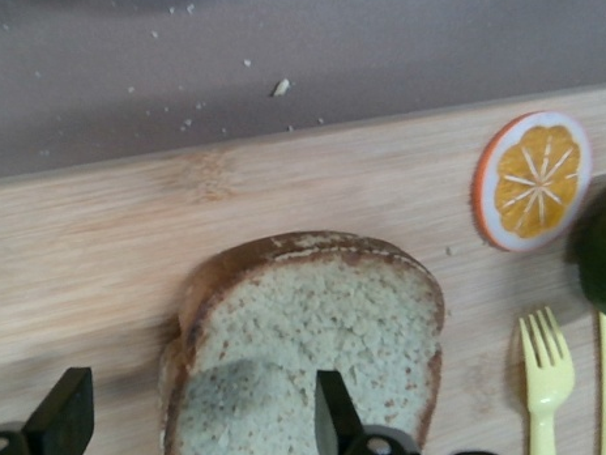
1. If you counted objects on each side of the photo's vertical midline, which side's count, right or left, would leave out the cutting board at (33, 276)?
right
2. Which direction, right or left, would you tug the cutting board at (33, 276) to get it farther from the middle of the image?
left
